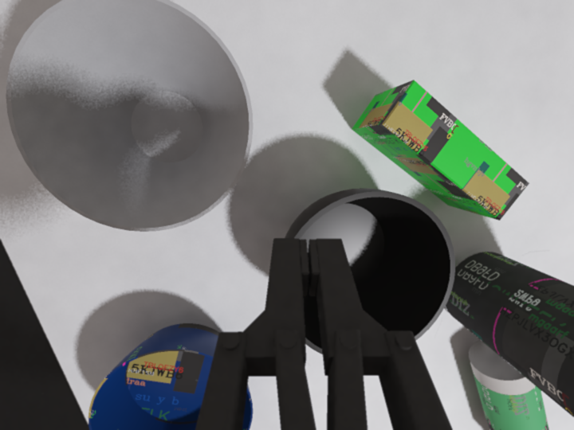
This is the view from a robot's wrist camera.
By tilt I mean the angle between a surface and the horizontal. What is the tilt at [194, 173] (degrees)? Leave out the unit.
61
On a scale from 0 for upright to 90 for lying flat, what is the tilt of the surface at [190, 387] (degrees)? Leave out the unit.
90
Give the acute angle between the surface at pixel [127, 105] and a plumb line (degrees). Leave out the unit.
30
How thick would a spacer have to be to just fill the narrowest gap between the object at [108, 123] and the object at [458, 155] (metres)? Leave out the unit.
0.071
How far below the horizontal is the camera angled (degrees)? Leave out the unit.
75
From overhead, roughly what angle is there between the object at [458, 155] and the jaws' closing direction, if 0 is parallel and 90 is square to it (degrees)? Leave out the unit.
34
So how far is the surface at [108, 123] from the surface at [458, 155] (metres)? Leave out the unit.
0.206
